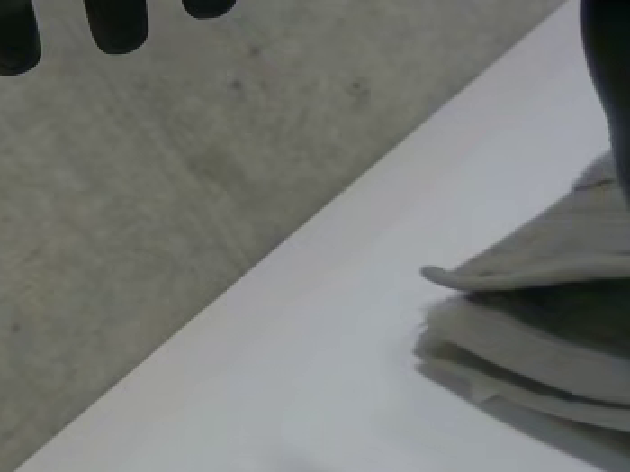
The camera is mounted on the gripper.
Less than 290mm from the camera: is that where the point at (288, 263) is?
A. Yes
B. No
B
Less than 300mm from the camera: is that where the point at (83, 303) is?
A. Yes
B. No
B
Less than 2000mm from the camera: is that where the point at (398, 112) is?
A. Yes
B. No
A
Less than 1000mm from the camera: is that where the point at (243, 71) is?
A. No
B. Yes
B
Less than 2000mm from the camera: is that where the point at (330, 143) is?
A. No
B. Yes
B
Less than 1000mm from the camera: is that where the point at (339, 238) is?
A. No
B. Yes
B
